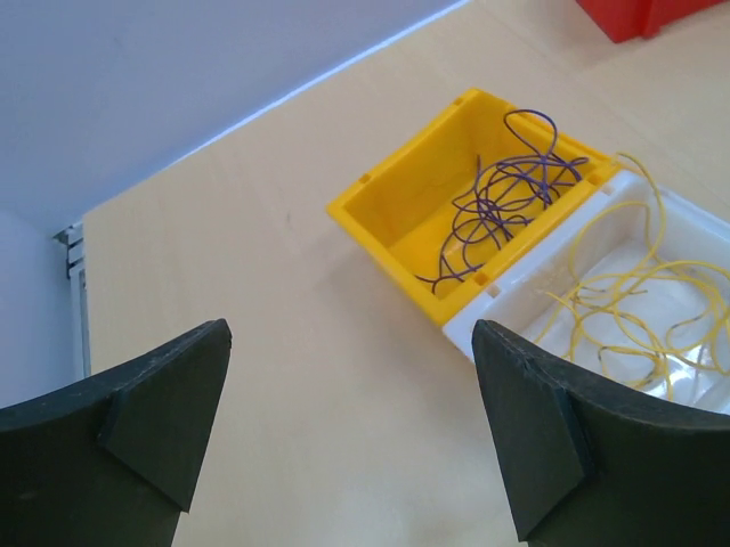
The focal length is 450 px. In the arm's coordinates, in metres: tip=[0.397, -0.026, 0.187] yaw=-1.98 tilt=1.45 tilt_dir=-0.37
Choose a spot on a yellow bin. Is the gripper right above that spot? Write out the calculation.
Yellow bin: at (396, 211)
Spot straight below the gripper: (436, 437)
Error right in the image ≈ -0.010 m
Error up in the image ≈ 0.156 m
Image right, in the arm's axes = (cos(yaw), sin(yaw)) = (cos(-1.98), sin(-1.98)) = (-0.398, -0.917)
Image up, in the arm's axes = (-sin(yaw), cos(yaw)) = (0.917, -0.398)
Move = error right × image right + error up × image up = -0.010 × (-0.398, -0.917) + 0.156 × (0.917, -0.398) = (0.147, -0.053) m
Target = tip + move = (0.397, -0.026) + (0.147, -0.053) = (0.544, -0.079) m
Length of the move = √(0.147² + (-0.053)²) = 0.156 m
Lined up (within 0.02 m)? 0.156 ≥ 0.02, so no
